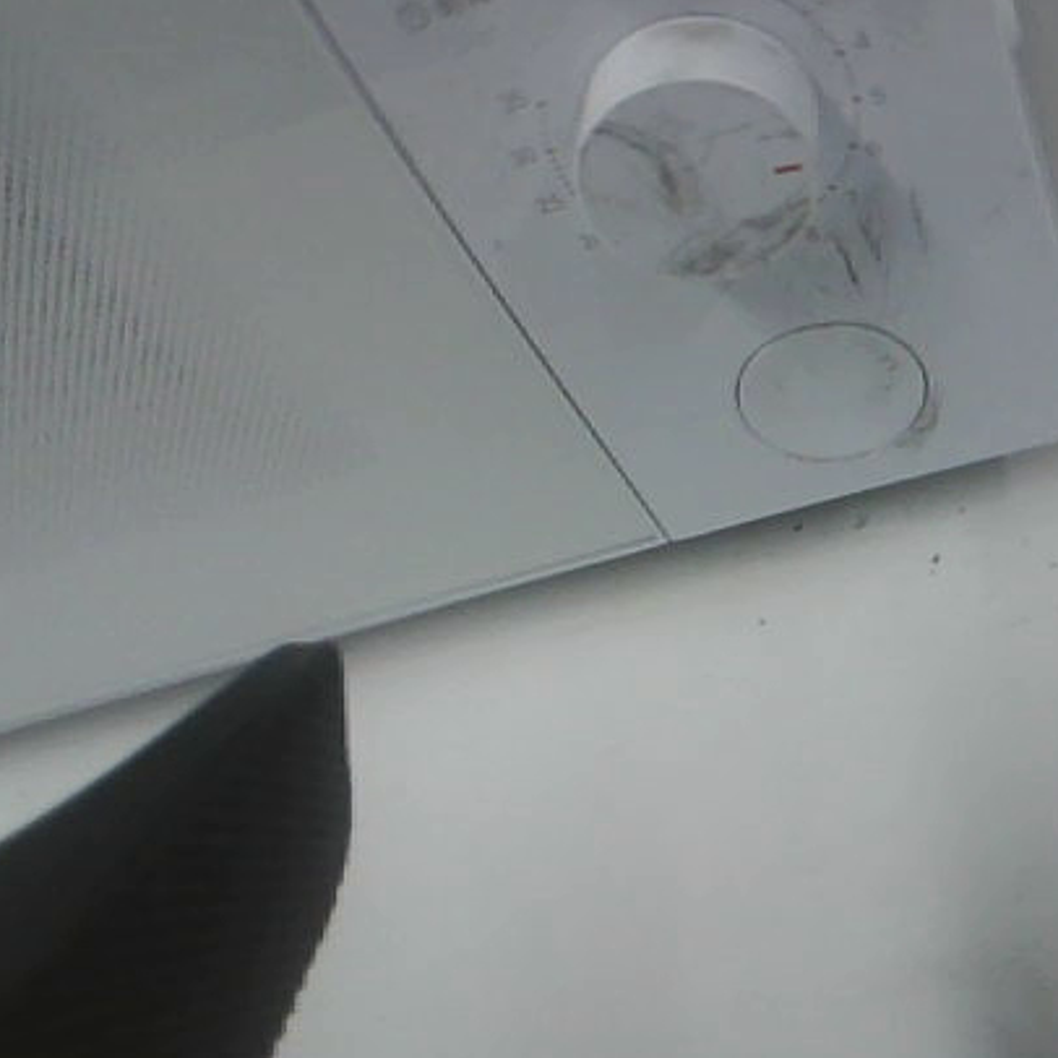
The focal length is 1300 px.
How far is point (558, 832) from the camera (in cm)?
25.7
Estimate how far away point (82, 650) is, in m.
0.303
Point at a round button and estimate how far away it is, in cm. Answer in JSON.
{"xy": [837, 389], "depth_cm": 24.1}
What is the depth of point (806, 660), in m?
0.261
